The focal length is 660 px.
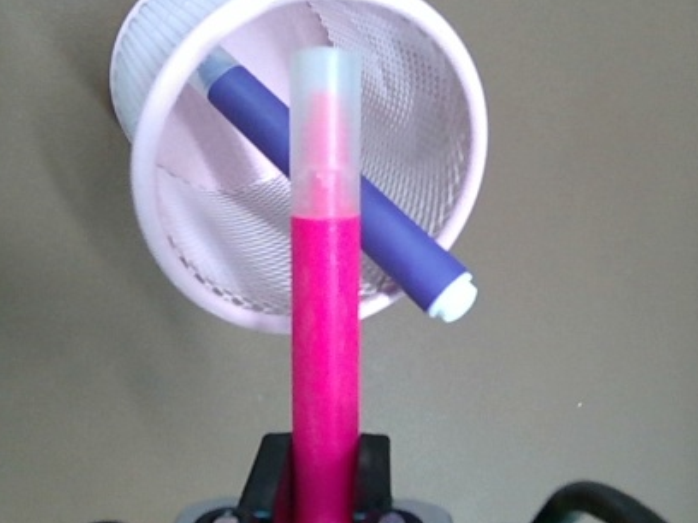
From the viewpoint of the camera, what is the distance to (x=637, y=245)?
0.371 m

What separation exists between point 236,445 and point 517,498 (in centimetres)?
21.3

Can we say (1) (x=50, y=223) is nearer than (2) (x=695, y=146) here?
Yes

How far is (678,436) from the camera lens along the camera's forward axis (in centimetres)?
49.0

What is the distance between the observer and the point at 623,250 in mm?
368

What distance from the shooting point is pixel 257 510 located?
5.04 inches

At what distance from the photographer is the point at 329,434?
0.146m

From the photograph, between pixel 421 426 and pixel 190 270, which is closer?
pixel 190 270

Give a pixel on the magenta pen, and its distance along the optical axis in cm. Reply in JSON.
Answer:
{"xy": [327, 370], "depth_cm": 14.4}

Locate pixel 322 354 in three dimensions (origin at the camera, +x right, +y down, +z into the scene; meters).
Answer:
(-0.006, 0.020, 0.144)

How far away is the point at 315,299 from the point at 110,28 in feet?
0.426

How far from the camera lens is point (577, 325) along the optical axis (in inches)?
14.97

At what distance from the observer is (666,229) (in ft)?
1.235

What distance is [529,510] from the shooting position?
1.462ft

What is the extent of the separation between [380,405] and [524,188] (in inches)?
5.17

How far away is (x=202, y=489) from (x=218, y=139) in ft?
0.561

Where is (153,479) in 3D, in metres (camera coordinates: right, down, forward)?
(-0.087, 0.097, 0.302)

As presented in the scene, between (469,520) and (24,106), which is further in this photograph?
(469,520)
